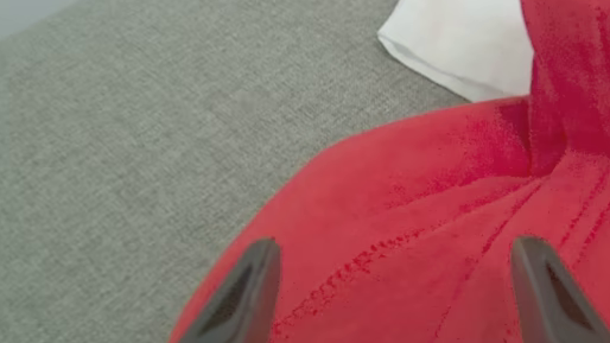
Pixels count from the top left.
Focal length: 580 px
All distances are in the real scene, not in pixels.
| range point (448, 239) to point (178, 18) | 15 centimetres. |
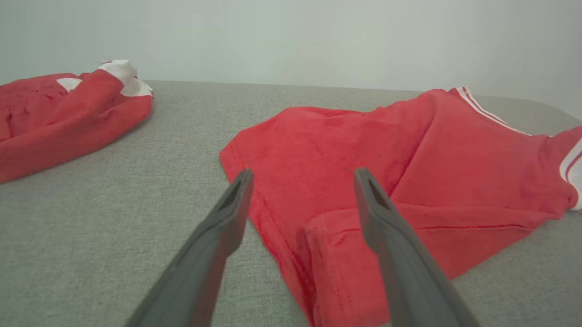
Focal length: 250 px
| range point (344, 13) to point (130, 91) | 45 centimetres. |
